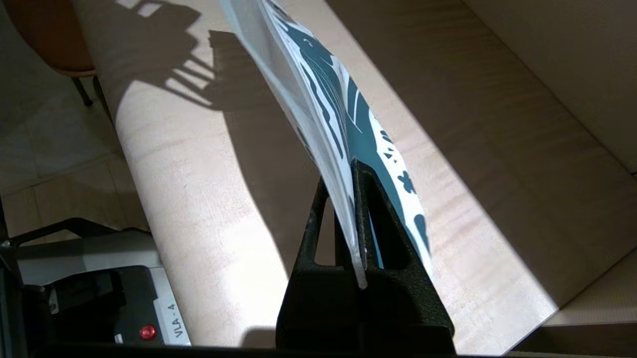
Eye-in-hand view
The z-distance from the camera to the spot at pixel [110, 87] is 24 centimeters.
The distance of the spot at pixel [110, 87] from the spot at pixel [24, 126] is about 110 centimeters.
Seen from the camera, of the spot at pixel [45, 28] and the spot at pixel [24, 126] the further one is the spot at pixel [24, 126].
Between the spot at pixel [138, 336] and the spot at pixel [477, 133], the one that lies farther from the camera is the spot at pixel [138, 336].
